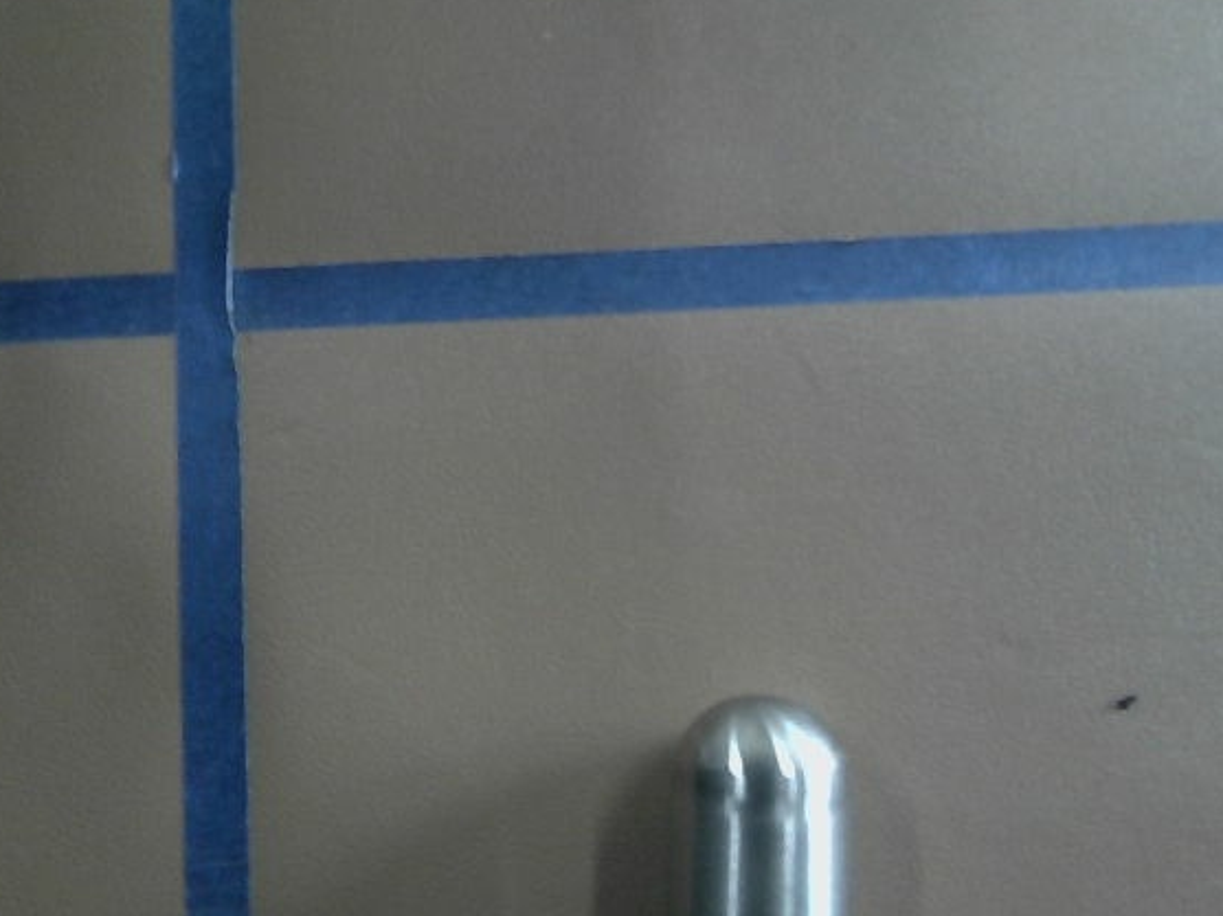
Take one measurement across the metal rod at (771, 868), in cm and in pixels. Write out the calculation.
Actual span ≈ 2.2 cm
Edges: (679, 868), (844, 868)
Apparent span = 844 - 679 = 165 px
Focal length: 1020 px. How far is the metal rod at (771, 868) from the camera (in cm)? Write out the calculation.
Distance from the camera = focal length · actual span / apparent span = 1020 · 2.2 / 165 = 13.6 cm
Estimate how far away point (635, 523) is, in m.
0.15
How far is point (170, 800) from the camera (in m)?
0.15
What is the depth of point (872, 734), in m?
0.15
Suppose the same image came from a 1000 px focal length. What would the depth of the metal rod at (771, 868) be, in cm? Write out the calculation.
Distance from the camera = focal length · actual span / apparent span = 1000 · 2.2 / 165 = 13.3 cm
